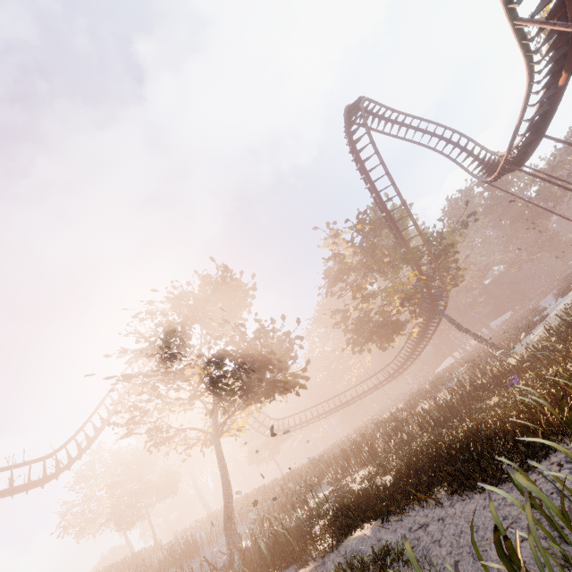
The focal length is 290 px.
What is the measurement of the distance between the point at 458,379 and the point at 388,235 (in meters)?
14.6

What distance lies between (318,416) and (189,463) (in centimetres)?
3156

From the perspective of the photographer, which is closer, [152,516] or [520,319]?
[520,319]

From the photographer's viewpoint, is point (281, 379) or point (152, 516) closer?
point (281, 379)

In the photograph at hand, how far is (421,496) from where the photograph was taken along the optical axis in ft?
22.2

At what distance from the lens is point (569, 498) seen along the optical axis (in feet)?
13.3

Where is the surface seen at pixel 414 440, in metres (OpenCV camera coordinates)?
(7.29, 8.76, 16.25)

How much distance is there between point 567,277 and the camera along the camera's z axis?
49531 mm

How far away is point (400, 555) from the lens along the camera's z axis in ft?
18.0

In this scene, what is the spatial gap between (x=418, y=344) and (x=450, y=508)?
30.1 meters

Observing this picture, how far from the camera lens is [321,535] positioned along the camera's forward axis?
978cm

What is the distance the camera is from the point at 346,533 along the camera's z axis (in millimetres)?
8727

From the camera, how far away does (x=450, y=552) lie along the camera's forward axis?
470 centimetres

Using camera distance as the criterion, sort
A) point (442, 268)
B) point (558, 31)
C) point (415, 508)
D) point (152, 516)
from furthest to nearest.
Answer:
point (152, 516), point (442, 268), point (558, 31), point (415, 508)

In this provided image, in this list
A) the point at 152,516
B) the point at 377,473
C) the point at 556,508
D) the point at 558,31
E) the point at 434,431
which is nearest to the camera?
the point at 556,508

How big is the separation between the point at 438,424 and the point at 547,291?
67.0 m

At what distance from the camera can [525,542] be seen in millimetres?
3840

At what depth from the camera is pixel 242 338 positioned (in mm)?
14750

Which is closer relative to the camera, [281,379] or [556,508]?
[556,508]

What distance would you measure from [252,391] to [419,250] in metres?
16.8

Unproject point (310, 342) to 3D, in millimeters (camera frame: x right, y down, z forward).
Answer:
(5532, 12774, 64375)

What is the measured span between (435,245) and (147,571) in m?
31.7

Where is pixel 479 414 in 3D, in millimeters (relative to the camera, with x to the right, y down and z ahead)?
(8557, 5672, 12648)
